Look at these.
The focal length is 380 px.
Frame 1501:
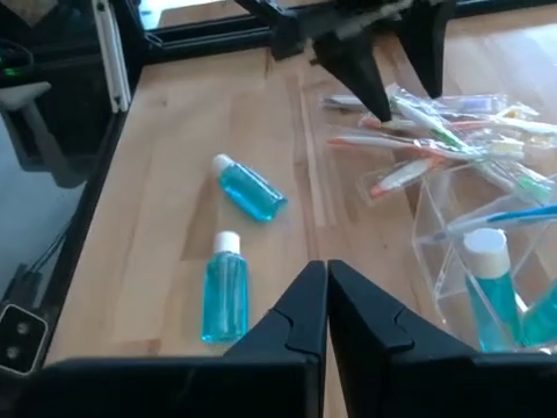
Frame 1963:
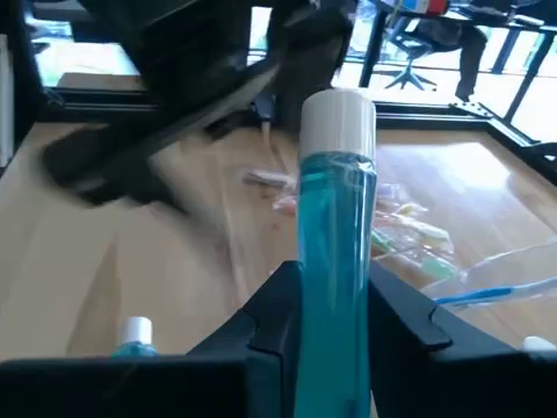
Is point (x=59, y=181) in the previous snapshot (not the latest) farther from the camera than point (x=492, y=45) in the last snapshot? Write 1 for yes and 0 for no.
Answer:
0
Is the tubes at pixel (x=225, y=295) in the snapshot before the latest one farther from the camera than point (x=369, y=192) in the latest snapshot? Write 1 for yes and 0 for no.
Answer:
1
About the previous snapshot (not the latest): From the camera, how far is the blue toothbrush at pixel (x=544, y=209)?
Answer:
about 22.2 cm
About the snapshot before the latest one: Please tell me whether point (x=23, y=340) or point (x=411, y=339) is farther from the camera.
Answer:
point (x=23, y=340)
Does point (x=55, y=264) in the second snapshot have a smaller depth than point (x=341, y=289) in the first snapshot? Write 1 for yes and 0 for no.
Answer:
0
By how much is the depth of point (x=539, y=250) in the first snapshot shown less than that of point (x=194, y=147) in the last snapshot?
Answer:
20.8 cm
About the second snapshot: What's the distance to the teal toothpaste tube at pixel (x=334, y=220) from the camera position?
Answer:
about 8.8 cm
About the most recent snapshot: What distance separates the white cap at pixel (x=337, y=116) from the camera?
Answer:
about 9.8 cm
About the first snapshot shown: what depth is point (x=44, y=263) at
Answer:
about 34.1 cm
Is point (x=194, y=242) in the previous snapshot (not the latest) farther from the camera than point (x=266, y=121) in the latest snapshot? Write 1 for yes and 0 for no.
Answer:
0
